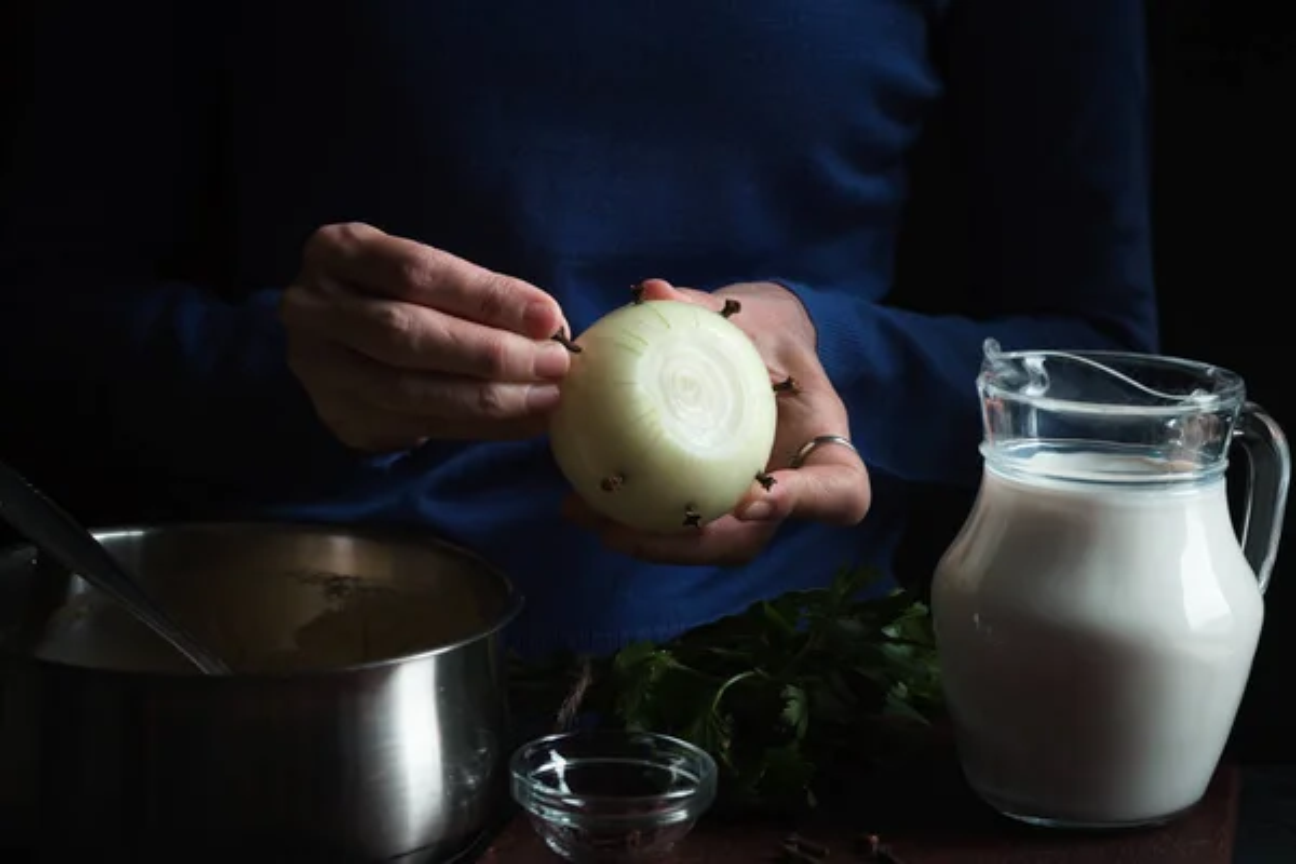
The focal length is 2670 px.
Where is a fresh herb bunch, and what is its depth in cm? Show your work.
Pixel: (767, 687)
Opposite edges: (517, 705), (936, 679)
Apparent size = √((936 - 517)² + (705 - 679)²) = 420 px
True size ≈ 17.7 cm
Depth = focal length × true size / apparent size = 2670 × 17.7 / 420 = 112.5 cm
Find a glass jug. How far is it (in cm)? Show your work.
Pixel: (1104, 586)
Opposite edges: (1070, 824), (1139, 357)
Apparent size = √((1139 - 1070)² + (824 - 357)²) = 472 px
True size ≈ 18.7 cm
Depth = focal length × true size / apparent size = 2670 × 18.7 / 472 = 105.8 cm
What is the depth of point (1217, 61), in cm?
142.2
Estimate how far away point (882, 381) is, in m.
1.307
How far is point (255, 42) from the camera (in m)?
1.285
